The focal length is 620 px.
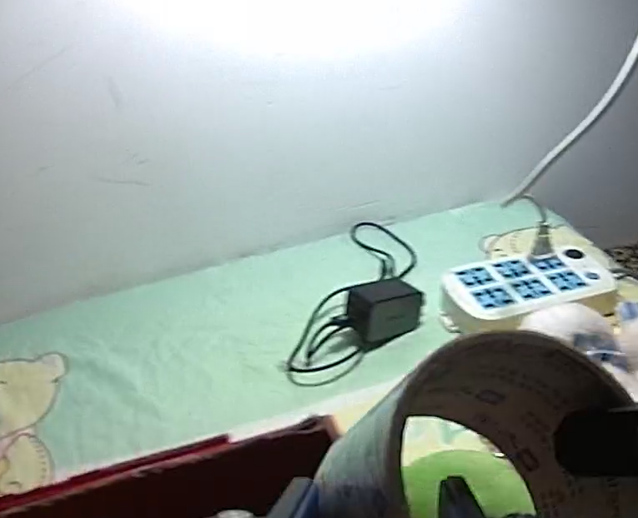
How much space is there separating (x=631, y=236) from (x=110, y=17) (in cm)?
81.6

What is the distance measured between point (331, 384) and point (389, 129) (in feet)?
1.077

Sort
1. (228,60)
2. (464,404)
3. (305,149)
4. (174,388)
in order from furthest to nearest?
(305,149) → (228,60) → (174,388) → (464,404)

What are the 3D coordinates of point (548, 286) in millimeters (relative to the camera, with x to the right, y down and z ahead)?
(214, 23, 556)

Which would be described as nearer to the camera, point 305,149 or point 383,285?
point 383,285

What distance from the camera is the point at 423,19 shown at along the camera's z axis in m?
0.657

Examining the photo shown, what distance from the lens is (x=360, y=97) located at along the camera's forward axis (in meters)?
0.679

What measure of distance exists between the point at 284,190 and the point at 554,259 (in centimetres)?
30.4

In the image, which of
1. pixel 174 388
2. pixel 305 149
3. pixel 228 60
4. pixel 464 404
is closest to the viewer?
pixel 464 404

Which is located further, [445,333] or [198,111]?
[198,111]

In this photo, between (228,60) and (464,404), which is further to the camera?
(228,60)

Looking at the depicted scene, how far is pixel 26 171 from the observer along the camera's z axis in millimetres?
595

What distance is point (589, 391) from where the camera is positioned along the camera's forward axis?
149mm

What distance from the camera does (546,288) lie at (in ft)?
1.813

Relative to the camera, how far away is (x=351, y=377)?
1.709ft

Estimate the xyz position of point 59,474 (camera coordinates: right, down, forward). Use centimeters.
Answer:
(-21.2, 16.4, 44.5)

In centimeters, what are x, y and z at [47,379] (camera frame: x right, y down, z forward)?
(-26.5, 10.8, 55.3)

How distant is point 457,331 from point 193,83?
363mm

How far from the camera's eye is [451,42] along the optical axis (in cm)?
67.9

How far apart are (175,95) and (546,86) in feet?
1.499

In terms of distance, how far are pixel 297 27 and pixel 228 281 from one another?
28.1cm

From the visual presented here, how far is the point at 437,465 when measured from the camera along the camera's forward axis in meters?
0.330

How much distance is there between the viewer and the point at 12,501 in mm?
266
